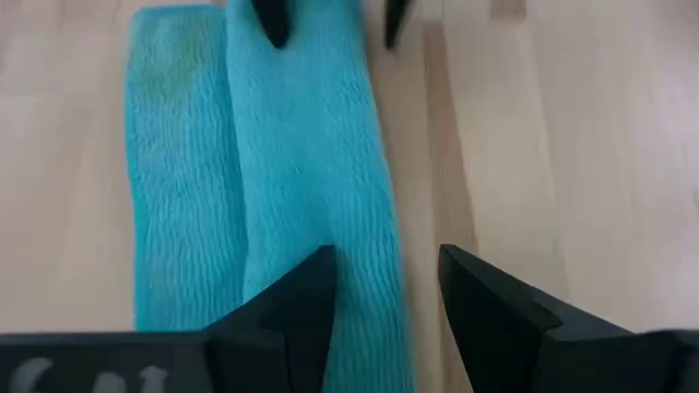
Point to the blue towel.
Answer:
[371,295]

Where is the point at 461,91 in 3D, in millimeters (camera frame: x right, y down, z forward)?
(45, -45, 146)

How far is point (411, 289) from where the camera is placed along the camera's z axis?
124 millimetres

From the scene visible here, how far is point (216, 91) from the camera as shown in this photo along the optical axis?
0.465 feet

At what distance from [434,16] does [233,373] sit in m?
0.164

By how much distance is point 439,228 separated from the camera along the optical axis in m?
0.131

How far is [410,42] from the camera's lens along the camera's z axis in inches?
6.10

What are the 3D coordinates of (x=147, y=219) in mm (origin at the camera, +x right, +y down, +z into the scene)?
(-74, 7, 127)

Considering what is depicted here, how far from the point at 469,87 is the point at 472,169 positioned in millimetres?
36

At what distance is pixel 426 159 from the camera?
138 millimetres

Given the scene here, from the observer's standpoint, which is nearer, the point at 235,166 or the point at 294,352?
the point at 294,352

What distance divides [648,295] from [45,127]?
0.812 ft

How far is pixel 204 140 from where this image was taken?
5.33 inches

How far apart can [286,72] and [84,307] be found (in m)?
0.117

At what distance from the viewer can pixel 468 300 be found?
84mm

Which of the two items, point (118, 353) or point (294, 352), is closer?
point (118, 353)

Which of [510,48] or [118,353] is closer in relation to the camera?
[118,353]

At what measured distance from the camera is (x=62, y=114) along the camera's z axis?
0.153 m
